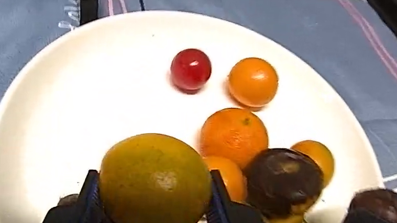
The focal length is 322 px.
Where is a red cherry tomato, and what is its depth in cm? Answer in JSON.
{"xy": [191, 70], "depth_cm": 22.1}
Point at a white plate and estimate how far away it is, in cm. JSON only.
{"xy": [52, 96], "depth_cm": 19.7}
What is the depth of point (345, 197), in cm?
19.4
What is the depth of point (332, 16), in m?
0.383
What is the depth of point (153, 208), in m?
0.093
